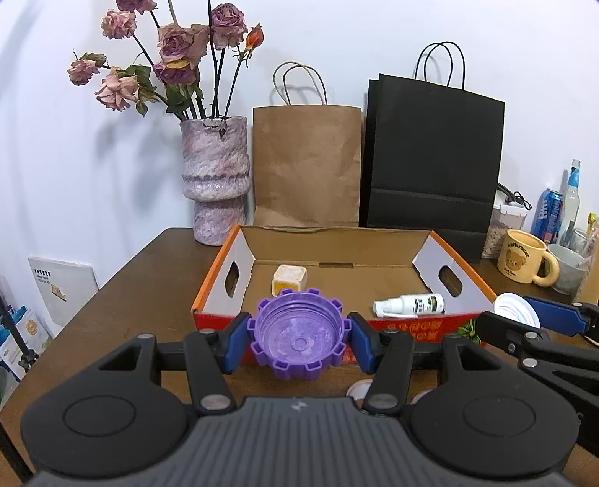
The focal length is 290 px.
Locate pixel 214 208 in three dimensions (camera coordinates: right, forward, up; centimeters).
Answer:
(-16.1, 52.4, 6.7)

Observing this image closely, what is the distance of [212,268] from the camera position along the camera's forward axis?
0.324 metres

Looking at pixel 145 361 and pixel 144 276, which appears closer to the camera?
pixel 145 361

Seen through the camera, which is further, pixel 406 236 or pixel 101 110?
pixel 101 110

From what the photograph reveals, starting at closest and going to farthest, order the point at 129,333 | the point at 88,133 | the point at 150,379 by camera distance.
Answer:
the point at 150,379 < the point at 129,333 < the point at 88,133

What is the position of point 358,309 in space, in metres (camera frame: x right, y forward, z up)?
(0.082, 0.382, -0.092)

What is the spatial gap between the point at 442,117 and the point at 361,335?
0.461 meters

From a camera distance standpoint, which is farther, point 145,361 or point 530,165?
point 530,165

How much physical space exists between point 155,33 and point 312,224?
58.8 centimetres

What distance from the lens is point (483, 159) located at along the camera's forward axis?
1.436 ft

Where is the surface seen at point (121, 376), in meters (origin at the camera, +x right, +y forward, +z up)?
(-0.048, 0.060, -0.036)

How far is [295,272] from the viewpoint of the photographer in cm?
40.0

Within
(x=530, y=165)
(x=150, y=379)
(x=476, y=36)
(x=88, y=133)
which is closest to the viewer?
(x=150, y=379)

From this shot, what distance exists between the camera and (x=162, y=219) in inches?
26.34

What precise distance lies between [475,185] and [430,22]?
0.373 metres

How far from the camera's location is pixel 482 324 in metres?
0.149

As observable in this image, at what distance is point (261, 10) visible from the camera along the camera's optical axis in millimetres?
451

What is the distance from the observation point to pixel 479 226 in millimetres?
488

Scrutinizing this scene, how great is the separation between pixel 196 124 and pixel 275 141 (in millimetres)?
160

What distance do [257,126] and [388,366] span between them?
538 mm

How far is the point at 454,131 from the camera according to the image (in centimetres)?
42.9

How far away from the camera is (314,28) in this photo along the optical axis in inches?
18.37

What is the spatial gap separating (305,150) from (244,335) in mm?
447
